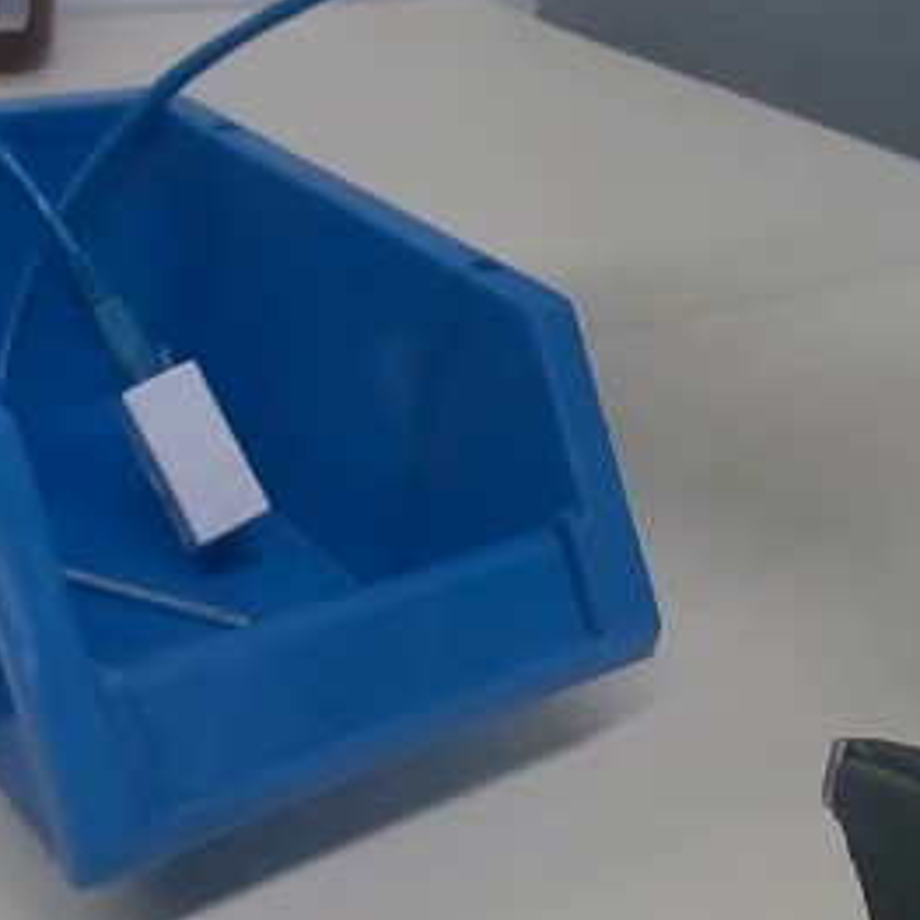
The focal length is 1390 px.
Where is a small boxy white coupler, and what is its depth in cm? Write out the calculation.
Location: (197, 463)
Edges: (154, 374), (232, 531)
Span in pixels = √((232 − 154)² + (531 − 374)²) = 175 px
Real span ≈ 3.5 cm
Distance from the camera = focal length × real span / span in pixels = 1390 × 3.5 / 175 = 27.8 cm
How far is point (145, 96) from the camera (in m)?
0.300
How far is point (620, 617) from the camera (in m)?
0.236
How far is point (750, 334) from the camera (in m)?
0.435
